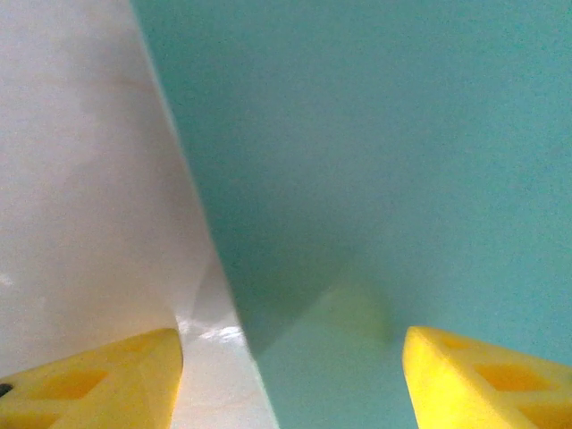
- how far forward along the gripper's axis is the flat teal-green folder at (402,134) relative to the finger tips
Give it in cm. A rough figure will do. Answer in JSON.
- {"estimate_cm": 3}
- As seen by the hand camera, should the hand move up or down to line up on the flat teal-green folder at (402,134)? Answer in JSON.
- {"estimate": "up"}
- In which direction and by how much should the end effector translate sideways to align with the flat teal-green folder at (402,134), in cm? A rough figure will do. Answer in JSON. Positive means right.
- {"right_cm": 3}
